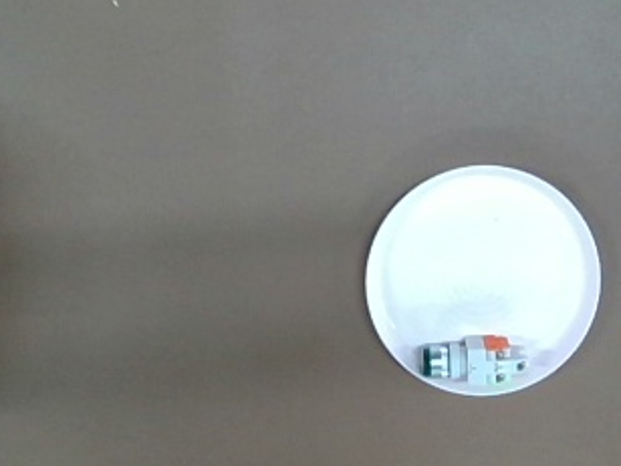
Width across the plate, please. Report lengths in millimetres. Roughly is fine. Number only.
185
